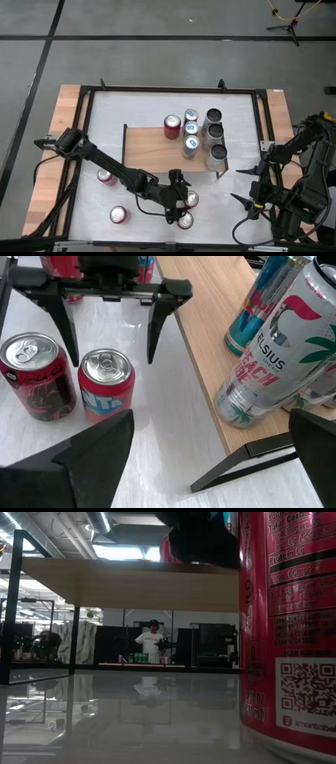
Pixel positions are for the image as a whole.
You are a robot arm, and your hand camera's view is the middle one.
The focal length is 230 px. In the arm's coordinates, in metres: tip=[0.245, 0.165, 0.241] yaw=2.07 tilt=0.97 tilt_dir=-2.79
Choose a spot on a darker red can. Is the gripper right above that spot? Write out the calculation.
Darker red can: at (36, 376)
Going straight down, the gripper lands at: (161, 492)
Gap right in the image ≈ -0.153 m
Gap up in the image ≈ 0.090 m
Image right, in the arm's axes = (cos(yaw), sin(yaw)) = (cos(2.07), sin(2.07)) = (-0.479, 0.878)
Image up, in the arm's axes = (-sin(yaw), cos(yaw)) = (-0.878, -0.479)
Move = gap right × image right + gap up × image up = -0.153 × (-0.479, 0.878) + 0.090 × (-0.878, -0.479) = (-0.006, -0.177) m
Goal = tip + move = (0.245, 0.165) + (-0.006, -0.177) = (0.239, -0.012) m
Length of the move = √((-0.006)² + (-0.177)²) = 0.177 m
Lined up (within 0.02 m)? 0.177 ≥ 0.02, so no
